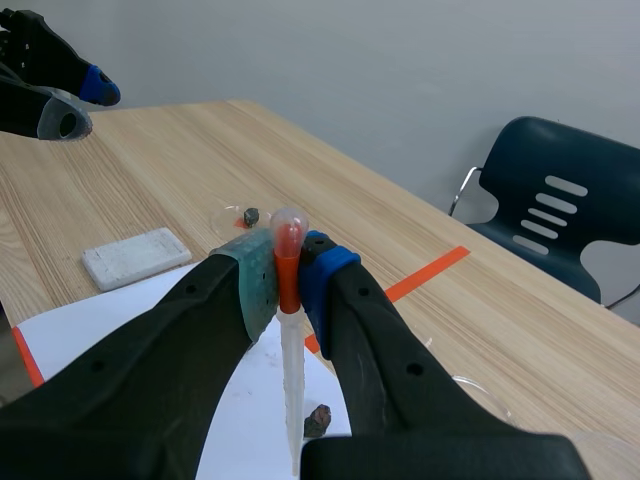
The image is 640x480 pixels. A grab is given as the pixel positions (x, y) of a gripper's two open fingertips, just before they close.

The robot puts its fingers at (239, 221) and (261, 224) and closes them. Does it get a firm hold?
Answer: Yes

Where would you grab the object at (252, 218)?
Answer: [[236, 221], [265, 223]]

